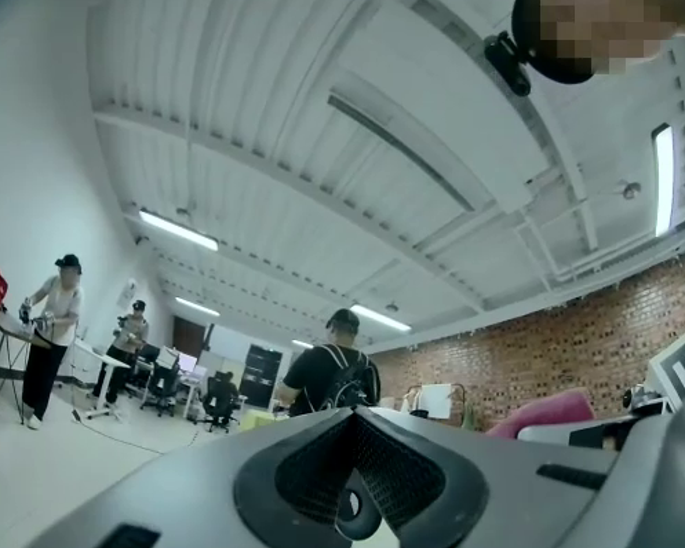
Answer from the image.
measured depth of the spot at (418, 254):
247.5 cm
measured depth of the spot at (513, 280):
245.6 cm
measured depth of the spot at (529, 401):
170.5 cm
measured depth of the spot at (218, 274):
397.5 cm
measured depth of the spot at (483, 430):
198.8 cm
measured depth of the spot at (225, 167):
198.9 cm
